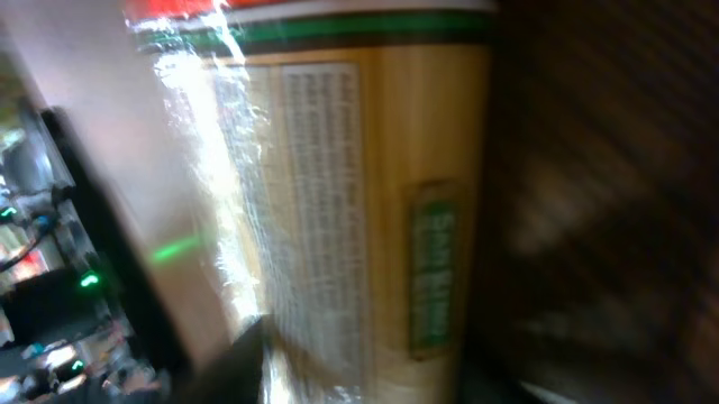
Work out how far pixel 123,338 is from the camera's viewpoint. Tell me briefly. 33.3 centimeters or so.
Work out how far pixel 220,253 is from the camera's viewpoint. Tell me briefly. 19.4 centimeters or so.
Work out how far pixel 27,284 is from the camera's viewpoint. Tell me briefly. 29.9 centimeters or so.
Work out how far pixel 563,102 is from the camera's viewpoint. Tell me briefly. 6.4 centimeters or so.
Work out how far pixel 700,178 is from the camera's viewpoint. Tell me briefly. 5.5 centimeters or so.
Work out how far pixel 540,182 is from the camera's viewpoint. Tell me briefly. 7.1 centimeters or so.
